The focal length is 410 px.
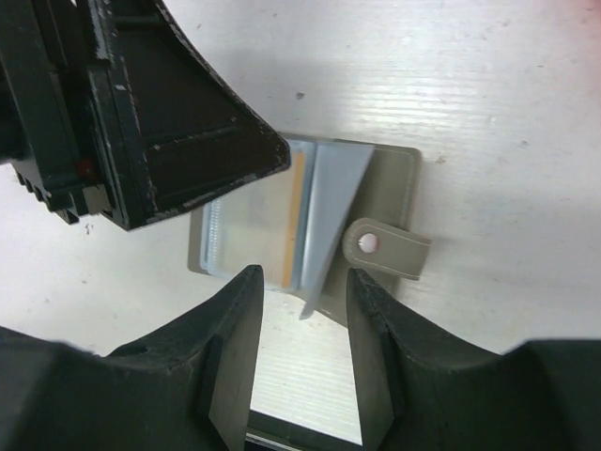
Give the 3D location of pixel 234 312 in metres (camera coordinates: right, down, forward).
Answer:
(-0.016, 0.021, 0.097)

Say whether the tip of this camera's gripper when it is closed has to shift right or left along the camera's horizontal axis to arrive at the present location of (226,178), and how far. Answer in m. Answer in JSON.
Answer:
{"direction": "left", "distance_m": 0.031}

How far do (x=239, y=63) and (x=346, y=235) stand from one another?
13.3 centimetres

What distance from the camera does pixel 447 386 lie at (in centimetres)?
4.5

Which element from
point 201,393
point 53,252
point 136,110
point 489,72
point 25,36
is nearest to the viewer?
point 201,393

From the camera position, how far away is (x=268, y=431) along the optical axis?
11.66 inches

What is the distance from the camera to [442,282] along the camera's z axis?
0.241 meters

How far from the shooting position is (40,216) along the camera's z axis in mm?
342

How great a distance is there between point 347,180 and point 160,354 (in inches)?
7.65

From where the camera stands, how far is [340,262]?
0.256 metres

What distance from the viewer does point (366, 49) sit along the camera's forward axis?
23.7 cm

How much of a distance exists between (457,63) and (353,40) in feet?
0.201

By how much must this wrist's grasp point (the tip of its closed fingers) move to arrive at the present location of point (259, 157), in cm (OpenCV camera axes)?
(-1.9, -4.7, 2.7)

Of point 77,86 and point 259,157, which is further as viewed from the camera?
point 259,157

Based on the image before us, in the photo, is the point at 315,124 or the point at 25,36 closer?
the point at 25,36

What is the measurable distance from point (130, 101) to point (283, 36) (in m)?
0.158

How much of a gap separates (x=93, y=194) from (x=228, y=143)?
5.5cm

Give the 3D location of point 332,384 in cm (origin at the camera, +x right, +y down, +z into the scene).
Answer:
(2.2, 10.7, 27.4)

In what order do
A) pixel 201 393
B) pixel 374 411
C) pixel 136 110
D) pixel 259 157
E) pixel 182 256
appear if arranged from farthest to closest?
pixel 182 256 > pixel 259 157 > pixel 136 110 > pixel 374 411 > pixel 201 393

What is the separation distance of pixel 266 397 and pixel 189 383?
25.5cm

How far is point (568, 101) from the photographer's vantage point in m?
0.207

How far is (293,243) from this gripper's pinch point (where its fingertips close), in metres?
0.120

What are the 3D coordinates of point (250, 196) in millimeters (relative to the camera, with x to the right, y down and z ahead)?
(-33, -19, 275)

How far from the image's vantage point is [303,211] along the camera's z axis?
0.263 meters

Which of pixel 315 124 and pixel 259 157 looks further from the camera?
pixel 315 124

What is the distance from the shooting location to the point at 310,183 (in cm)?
25.9

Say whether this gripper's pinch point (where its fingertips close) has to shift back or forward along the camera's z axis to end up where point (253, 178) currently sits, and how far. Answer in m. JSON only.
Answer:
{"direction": "forward", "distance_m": 0.026}
